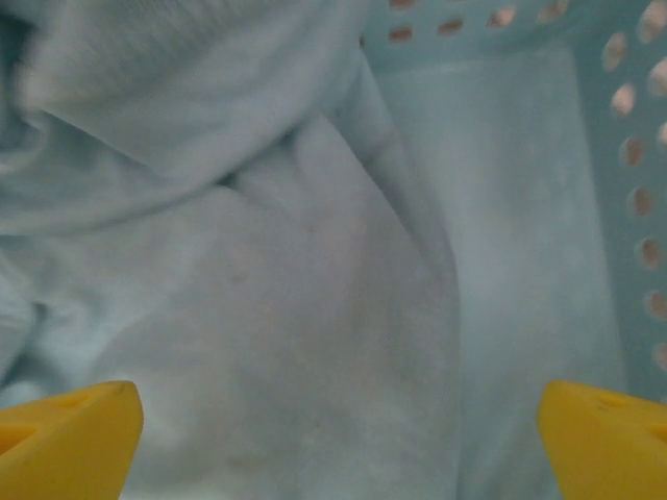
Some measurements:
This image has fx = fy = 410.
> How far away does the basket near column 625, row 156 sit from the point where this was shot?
4.7 inches
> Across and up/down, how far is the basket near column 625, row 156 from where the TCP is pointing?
right: 3.3 inches and up: 1.7 inches
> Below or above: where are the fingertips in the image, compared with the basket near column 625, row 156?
below
